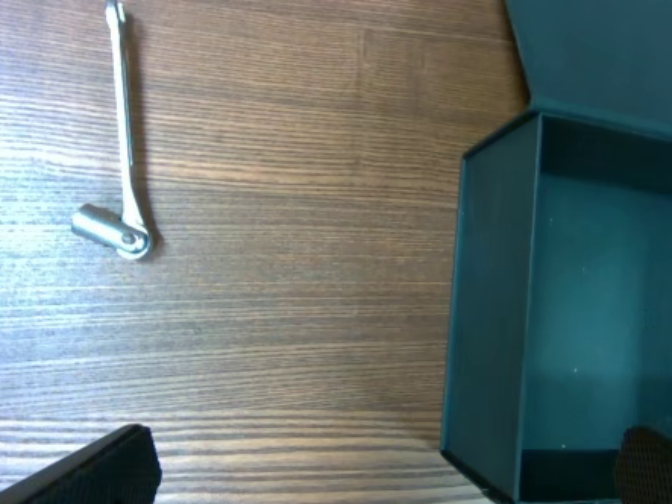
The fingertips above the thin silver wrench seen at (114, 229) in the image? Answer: No.
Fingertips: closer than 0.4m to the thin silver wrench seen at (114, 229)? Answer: Yes.
